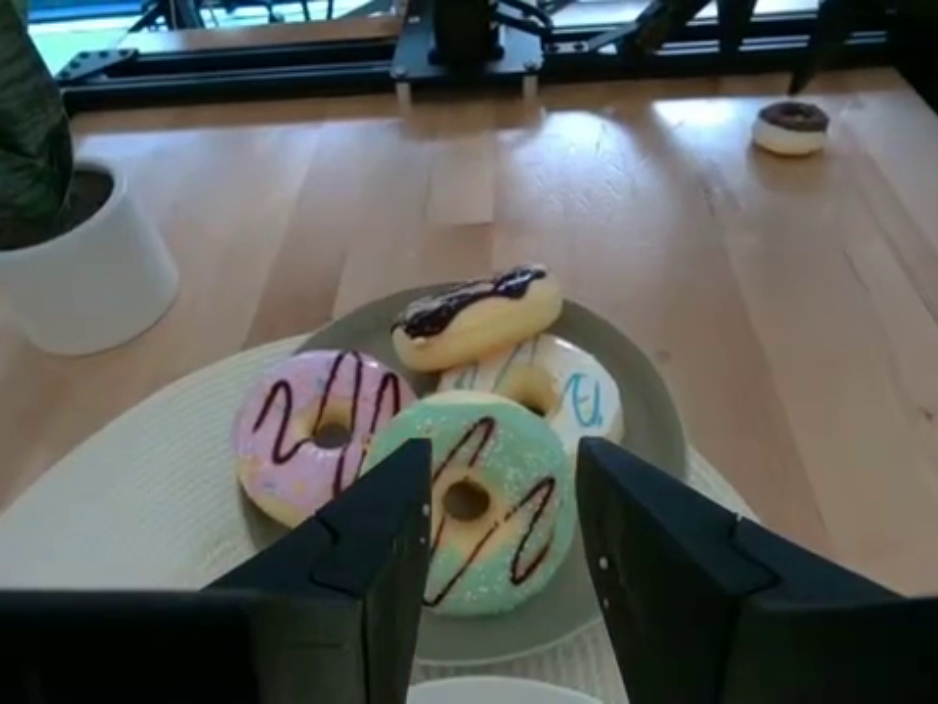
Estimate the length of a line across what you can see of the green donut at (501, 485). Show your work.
Actual size ≈ 7.9 cm
Edge pixels: (435, 396), (527, 599)
Apparent size = √((527 − 435)² + (599 − 396)²) = 223 px
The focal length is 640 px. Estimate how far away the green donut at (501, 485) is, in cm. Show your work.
Depth = focal length × actual size / apparent size = 640 × 7.9 / 223 = 22.7 cm
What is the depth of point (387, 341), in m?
0.328
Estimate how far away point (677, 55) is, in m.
0.523
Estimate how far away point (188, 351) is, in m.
0.359
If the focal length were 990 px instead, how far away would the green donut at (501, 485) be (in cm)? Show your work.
Depth = focal length × actual size / apparent size = 990 × 7.9 / 223 = 35.1 cm
